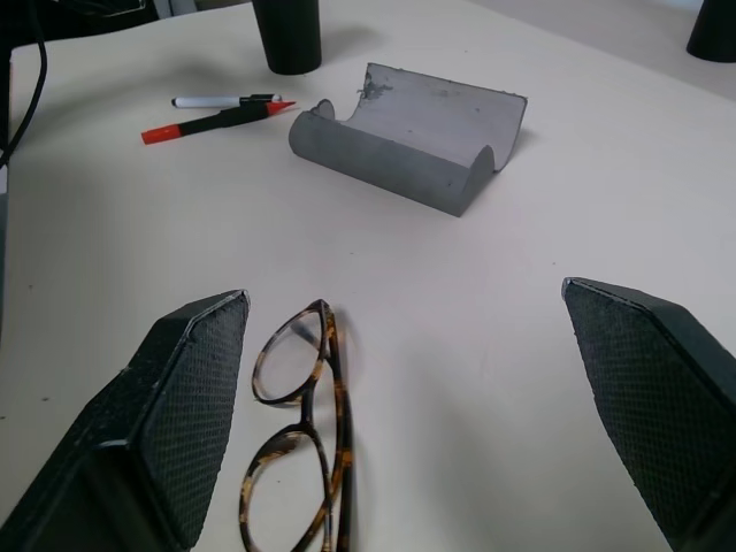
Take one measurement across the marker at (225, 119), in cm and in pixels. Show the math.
Actual size ≈ 14.1 cm
Edge pixels: (143, 141), (294, 101)
Size in pixels = √((294 − 143)² + (141 − 101)²) = 156 px
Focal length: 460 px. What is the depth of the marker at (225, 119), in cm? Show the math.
Distance from the camera = focal length × actual size / size in pixels = 460 × 14.1 / 156 = 41.6 cm
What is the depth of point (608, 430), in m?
0.084
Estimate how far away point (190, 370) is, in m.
0.070
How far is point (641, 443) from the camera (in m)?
0.074
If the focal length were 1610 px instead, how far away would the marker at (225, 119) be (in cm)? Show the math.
Distance from the camera = focal length × actual size / size in pixels = 1610 × 14.1 / 156 = 145.5 cm
